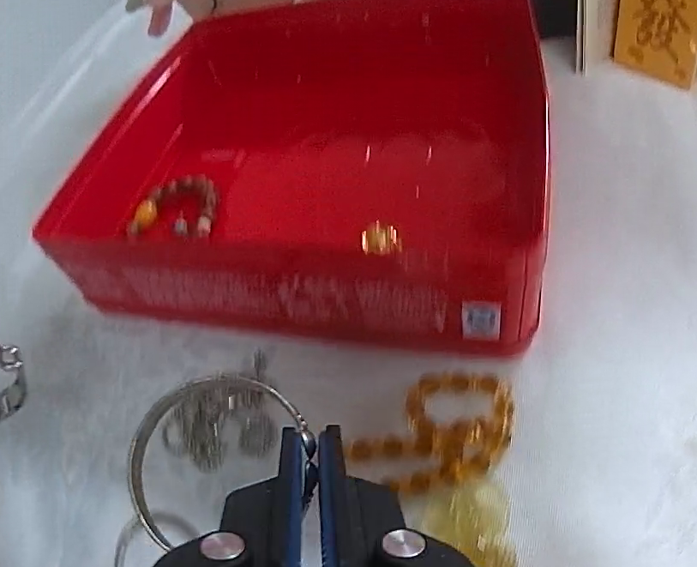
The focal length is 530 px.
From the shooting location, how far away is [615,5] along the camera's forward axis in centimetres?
31.2

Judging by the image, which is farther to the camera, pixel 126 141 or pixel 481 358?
pixel 126 141

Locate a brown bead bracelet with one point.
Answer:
[175, 207]

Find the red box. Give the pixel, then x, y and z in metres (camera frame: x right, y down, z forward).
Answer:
(308, 298), at (-0.017, 0.006, 0.217)

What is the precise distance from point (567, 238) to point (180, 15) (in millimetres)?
537

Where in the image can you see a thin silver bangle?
(171, 425)

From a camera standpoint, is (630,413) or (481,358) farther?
(481,358)

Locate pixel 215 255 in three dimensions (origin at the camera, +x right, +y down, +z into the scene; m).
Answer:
(-0.053, -0.012, 0.207)

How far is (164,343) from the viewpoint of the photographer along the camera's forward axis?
10.45 inches

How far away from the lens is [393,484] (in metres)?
0.195

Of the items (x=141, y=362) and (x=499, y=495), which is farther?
(x=141, y=362)

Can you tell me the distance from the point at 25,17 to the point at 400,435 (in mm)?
1421

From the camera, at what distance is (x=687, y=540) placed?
152mm

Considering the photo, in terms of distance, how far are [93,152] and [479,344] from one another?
9.56 inches

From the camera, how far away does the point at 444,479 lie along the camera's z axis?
0.634ft

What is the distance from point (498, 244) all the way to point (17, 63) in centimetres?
135.0

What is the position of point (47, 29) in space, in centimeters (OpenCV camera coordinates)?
(-79.3, -70.1, 113.0)

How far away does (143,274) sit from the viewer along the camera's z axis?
0.236 metres

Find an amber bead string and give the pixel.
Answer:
[444, 425]

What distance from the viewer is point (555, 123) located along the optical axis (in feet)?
0.985

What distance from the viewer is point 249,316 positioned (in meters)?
0.242
